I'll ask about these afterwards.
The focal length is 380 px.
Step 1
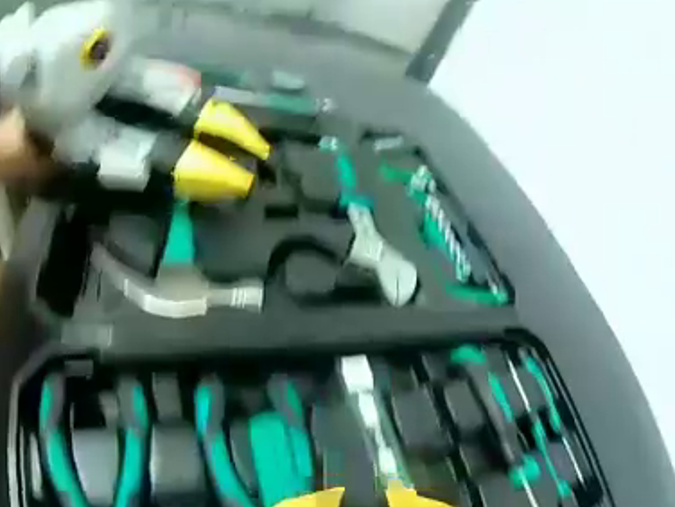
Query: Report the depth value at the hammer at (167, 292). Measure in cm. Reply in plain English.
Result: It's about 20.2 centimetres away.
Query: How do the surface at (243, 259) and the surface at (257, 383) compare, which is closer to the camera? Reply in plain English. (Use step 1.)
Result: That would be the surface at (257, 383).
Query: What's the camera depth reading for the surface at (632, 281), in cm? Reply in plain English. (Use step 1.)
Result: The depth is 42.7 centimetres.
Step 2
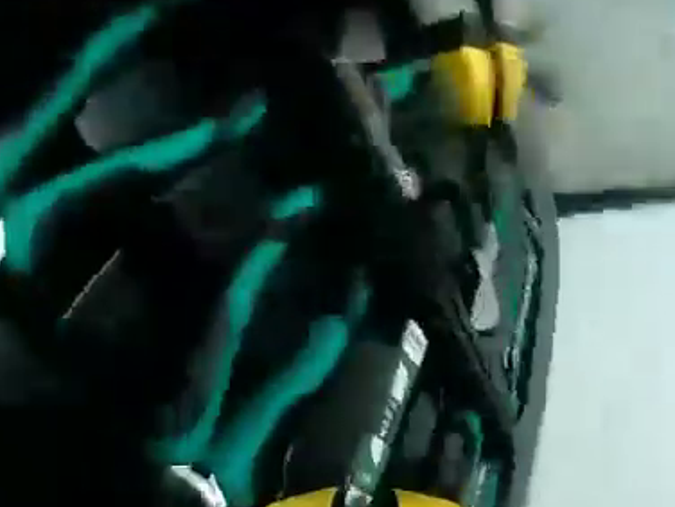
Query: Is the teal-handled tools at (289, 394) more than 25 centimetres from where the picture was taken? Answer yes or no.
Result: no
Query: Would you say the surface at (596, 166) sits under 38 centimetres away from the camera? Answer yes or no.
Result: no
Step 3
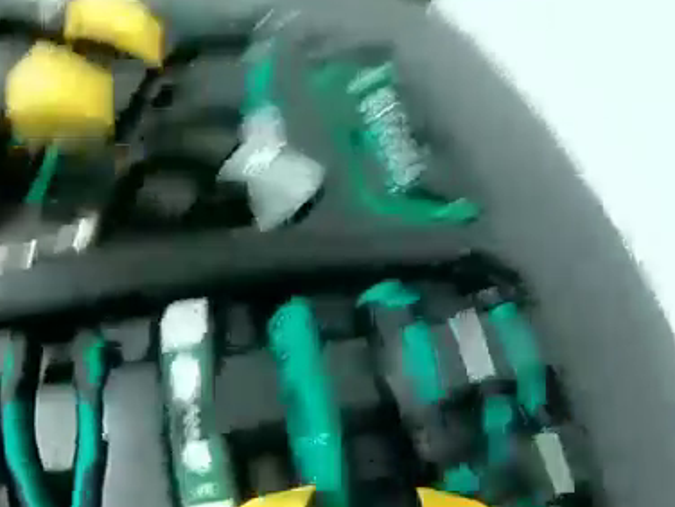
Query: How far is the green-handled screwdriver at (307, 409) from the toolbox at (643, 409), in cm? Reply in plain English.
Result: Straight line: 25.1 centimetres.
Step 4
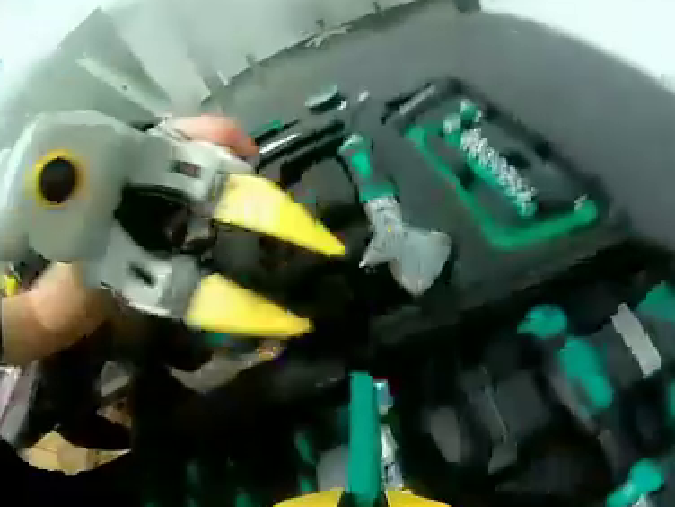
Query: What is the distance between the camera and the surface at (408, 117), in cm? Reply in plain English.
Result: Estimated at 35.4 centimetres.
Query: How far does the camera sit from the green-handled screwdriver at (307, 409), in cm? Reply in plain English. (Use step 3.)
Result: Roughly 13.8 centimetres.
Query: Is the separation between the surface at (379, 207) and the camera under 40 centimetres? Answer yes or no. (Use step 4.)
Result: yes
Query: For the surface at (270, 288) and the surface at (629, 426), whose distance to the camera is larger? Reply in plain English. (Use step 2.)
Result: That's the surface at (629, 426).
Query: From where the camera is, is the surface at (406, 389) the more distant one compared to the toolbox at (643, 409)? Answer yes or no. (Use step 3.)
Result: no
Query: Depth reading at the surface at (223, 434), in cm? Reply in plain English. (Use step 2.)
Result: Looks like 9.1 centimetres.
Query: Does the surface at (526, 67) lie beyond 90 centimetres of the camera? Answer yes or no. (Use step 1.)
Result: no
